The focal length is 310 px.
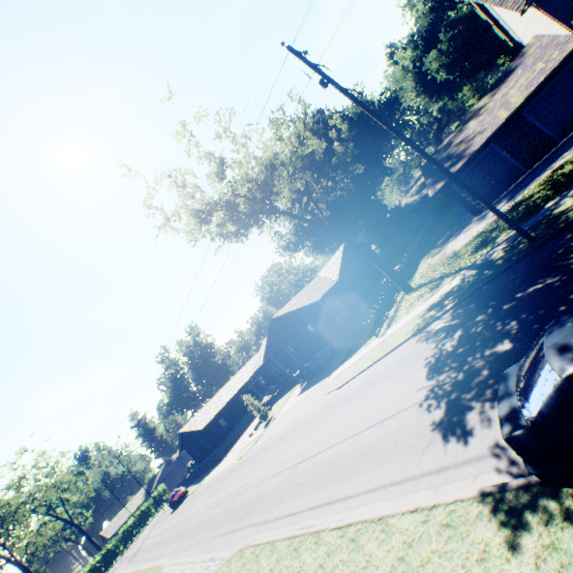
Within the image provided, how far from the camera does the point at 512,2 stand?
18159 mm

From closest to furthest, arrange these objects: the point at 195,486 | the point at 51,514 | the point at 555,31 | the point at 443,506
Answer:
1. the point at 443,506
2. the point at 555,31
3. the point at 195,486
4. the point at 51,514

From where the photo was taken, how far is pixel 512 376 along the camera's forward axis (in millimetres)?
5011

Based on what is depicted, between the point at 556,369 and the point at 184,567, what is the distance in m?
20.9

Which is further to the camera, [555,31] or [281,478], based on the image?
[555,31]

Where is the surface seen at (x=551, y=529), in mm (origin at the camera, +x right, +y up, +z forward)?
(3408, -3129, 4005)

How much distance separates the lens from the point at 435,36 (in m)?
49.1

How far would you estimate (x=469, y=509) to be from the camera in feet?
17.0

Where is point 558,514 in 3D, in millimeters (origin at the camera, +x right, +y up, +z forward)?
(3559, -2973, 4063)

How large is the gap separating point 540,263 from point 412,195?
5084 cm

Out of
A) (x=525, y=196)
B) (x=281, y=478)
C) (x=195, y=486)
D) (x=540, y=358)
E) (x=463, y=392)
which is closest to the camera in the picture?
(x=540, y=358)

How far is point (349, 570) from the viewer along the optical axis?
639 cm

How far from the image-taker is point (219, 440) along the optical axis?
43.7 m

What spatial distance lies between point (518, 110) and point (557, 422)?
23.1 metres

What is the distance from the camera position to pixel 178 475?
74917 millimetres

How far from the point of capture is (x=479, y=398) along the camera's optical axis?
7.28 metres

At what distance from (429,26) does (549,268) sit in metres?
59.9

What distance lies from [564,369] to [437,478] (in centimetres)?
412

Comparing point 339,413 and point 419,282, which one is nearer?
point 339,413

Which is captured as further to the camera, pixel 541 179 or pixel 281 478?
pixel 541 179

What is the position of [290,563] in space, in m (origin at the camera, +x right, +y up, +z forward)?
(0.12, -7.46, 8.36)

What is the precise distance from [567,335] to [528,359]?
0.80 metres

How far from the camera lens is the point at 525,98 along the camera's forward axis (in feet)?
59.3
